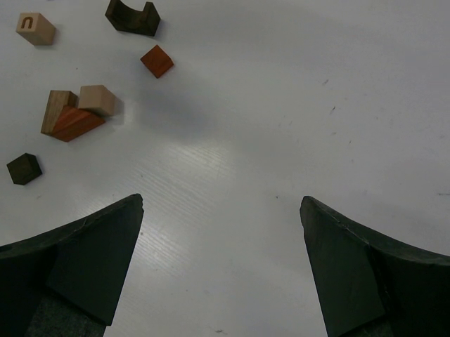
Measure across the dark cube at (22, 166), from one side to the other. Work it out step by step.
Physical span ≈ 3.3 cm
Opposite edges: (17, 158), (31, 180)
Span in pixels = sqrt((31 - 17)^2 + (180 - 158)^2) = 26 px
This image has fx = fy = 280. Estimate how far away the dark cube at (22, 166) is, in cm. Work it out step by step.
Distance from the camera = focal length * physical span / span in pixels = 280 * 3.3 / 26 = 35.5 cm
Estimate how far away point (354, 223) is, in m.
0.102
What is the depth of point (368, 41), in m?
0.336
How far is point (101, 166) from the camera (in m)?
0.345
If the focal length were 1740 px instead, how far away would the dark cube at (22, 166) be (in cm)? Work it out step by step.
Distance from the camera = focal length * physical span / span in pixels = 1740 * 3.3 / 26 = 220.8 cm
